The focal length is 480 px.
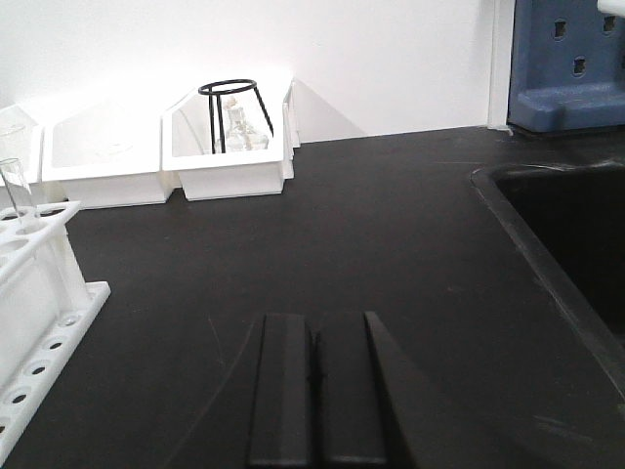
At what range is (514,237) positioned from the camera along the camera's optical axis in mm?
474

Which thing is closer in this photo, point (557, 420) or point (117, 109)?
point (557, 420)

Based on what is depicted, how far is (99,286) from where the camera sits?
1.498 feet

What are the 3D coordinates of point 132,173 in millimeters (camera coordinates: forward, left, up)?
(611, 230, 59)

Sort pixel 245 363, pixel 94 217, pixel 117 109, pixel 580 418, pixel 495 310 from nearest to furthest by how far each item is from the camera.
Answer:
pixel 245 363 < pixel 580 418 < pixel 495 310 < pixel 94 217 < pixel 117 109

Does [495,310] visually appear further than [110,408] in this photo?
Yes

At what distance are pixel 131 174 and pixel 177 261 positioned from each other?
0.177m

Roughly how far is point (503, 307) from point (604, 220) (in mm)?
340

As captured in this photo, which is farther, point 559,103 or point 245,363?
point 559,103

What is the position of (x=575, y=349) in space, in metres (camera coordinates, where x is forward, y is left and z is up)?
(0.335, -0.178, -0.089)

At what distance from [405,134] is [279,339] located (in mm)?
746

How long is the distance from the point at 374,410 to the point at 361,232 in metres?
0.439

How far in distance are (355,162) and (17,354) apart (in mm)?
488

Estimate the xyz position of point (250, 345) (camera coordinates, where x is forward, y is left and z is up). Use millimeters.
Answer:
(99, 13, -26)

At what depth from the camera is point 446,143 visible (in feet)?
2.444

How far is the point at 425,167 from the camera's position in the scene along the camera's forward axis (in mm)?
665

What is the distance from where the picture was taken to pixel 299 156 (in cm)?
76.1

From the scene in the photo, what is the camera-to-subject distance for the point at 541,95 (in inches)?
28.82

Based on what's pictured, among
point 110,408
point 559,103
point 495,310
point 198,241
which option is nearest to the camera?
point 110,408

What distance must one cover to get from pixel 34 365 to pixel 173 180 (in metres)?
0.348

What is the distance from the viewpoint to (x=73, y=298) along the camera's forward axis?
41.9 cm

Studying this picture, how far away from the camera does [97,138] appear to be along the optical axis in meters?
0.740

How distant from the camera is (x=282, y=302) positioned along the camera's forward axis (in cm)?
42.1
